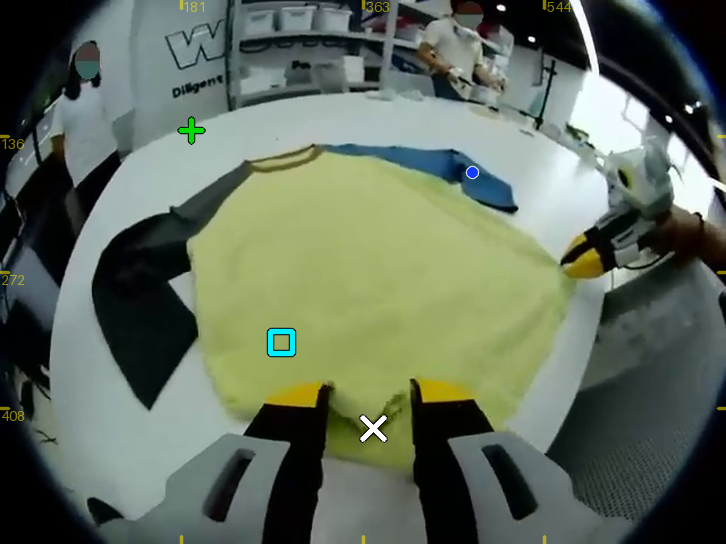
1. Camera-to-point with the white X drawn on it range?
That's 120 millimeters.
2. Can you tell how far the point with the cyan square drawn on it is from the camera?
It's about 149 millimeters away.
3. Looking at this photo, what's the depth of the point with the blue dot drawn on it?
I'd say 348 millimeters.
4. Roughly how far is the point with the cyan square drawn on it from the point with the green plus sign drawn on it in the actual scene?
About 843 millimeters apart.
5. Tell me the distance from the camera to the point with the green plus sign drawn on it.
Depth: 537 millimeters.
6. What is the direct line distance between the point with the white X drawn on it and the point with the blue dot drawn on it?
Somewhere around 383 millimeters.
